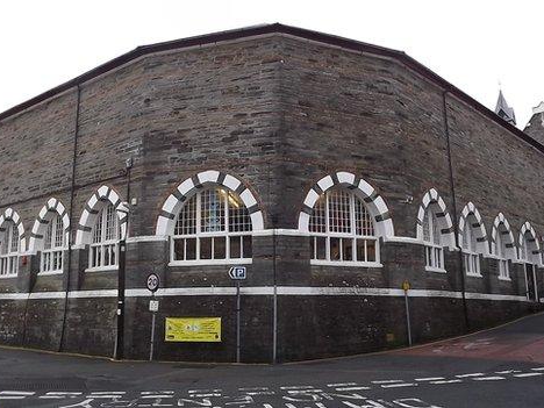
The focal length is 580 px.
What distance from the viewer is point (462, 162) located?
24563 millimetres

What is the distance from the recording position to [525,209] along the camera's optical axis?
1179 inches

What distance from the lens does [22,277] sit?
23105 millimetres

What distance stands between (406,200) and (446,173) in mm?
4006

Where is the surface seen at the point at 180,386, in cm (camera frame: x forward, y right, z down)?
(1212, -191, 383)

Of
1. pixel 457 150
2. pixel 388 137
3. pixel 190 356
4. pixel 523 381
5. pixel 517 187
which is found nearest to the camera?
pixel 523 381

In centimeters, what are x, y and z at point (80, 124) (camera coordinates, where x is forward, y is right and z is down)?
(2221, -741, -307)

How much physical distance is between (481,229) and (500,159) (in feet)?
16.6

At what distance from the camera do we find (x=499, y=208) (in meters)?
27.0

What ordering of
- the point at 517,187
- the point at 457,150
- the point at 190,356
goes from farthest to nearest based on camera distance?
the point at 517,187 > the point at 457,150 > the point at 190,356

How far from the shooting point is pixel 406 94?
70.8 ft

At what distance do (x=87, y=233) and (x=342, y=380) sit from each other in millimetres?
12252

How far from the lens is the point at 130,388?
12.0 meters

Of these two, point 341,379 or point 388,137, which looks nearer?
point 341,379

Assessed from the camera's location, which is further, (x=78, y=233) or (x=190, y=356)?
(x=78, y=233)

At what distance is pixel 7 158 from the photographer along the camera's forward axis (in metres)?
25.7

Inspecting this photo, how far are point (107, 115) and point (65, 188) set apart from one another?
11.5ft

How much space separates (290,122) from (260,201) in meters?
2.72

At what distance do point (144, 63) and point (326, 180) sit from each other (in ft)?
25.2

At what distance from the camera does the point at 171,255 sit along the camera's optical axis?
18307 millimetres

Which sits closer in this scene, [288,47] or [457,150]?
[288,47]

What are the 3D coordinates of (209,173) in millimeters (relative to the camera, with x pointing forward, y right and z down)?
(18288, -1962, -954)

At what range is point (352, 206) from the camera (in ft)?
63.8
